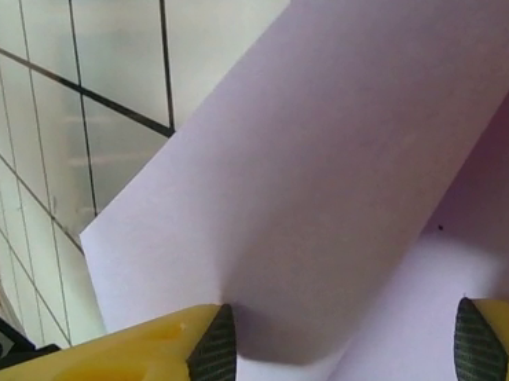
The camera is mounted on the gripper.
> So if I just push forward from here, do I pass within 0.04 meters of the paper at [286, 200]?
Yes
